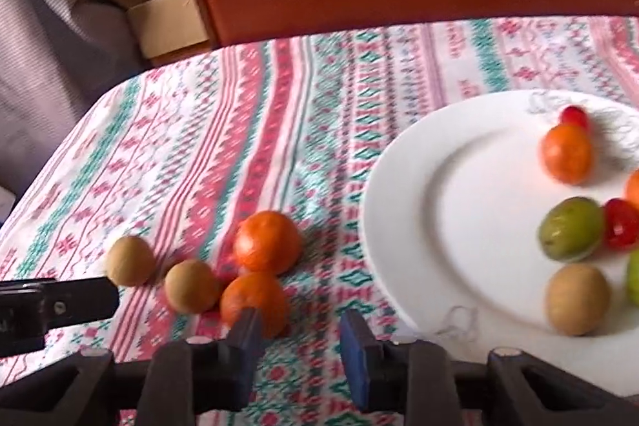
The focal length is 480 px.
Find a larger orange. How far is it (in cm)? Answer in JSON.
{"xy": [268, 243], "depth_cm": 22.4}
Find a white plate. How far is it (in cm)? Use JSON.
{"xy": [465, 184], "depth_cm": 24.3}
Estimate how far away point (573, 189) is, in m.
0.221
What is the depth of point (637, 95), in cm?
26.9
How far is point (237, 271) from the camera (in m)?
0.241
